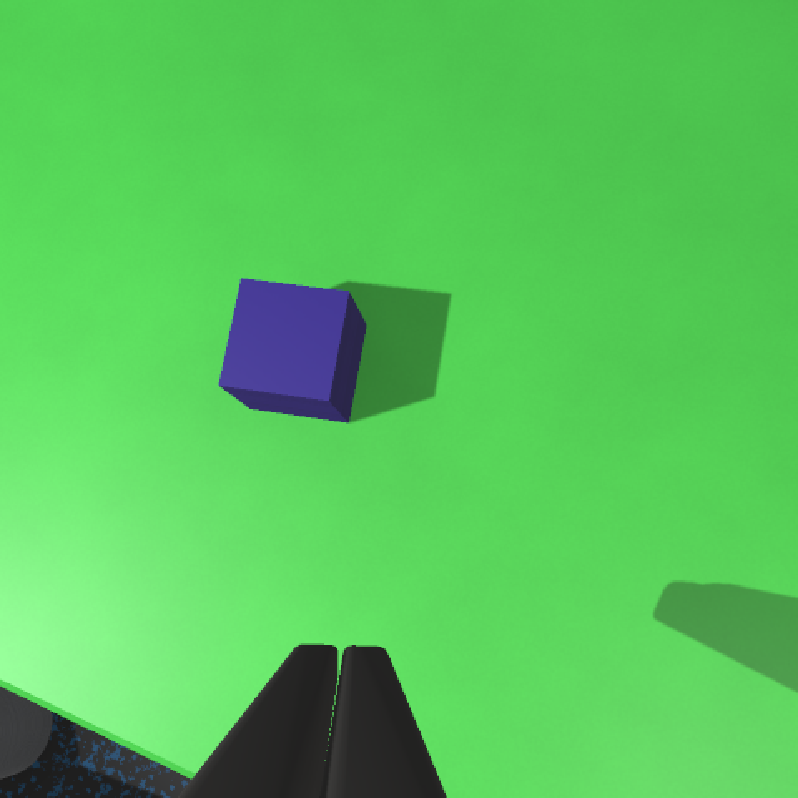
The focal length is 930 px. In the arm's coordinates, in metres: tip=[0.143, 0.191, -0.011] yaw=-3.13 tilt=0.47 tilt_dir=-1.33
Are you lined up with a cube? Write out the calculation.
Cube: pixel (295, 349)
Going straight down, the gripper lands at: (396, 644)
Gap right in the picture ≈ -0.021 m
Gap up in the picture ≈ 0.064 m
Picture right, in the arm's axes = (cos(yaw), sin(yaw)) = (cos(-3.13), sin(-3.13)) = (-1.000, -0.012)
Picture up, in the arm's axes = (-sin(yaw), cos(yaw)) = (0.012, -1.000)
Move = gap right * picture right + gap up * picture up = -0.021 * (-1.000, -0.012) + 0.064 * (0.012, -1.000) = (0.022, -0.064) m
Target = tip + move = (0.143, 0.191) + (0.022, -0.064) = (0.165, 0.127) m
Length of the move = sqrt(0.022^2 + (-0.064)^2) = 0.068 m
Lined up (within 0.02 m)? 0.068 >= 0.02, so no
